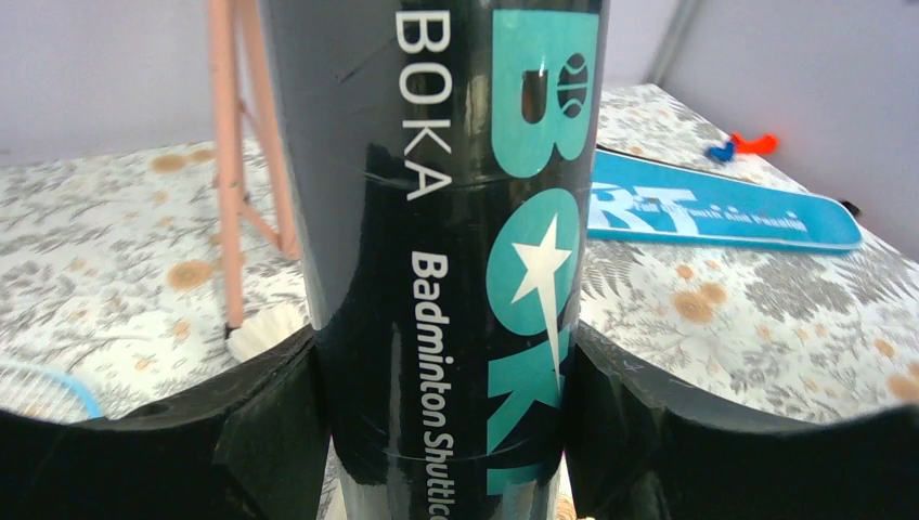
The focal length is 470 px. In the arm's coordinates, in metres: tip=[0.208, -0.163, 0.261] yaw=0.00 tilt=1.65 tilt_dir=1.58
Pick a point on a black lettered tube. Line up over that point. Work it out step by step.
Black lettered tube: at (438, 92)
Where the gripper would land: below the picture
Offset right in the picture ≈ -0.013 m
Offset up in the picture ≈ -0.028 m (measured in the arm's xy plane; from this camera angle, the point appears above the landing spot)
Picture right, in the arm's axes = (cos(yaw), sin(yaw)) = (cos(0.00), sin(0.00)) = (1.000, 0.000)
Picture up, in the arm's axes = (-sin(yaw), cos(yaw)) = (0.000, 1.000)
Move = offset right · picture right + offset up · picture up = -0.013 · (1.000, 0.000) + (-0.028) · (0.000, 1.000) = (-0.013, -0.028) m
Goal = tip + move = (0.208, -0.163) + (-0.013, -0.028) = (0.195, -0.191) m
Length of the move = √((-0.013)² + (-0.028)²) = 0.031 m
Lined up before the move (within 0.02 m)? 0.031 ≥ 0.02, so no
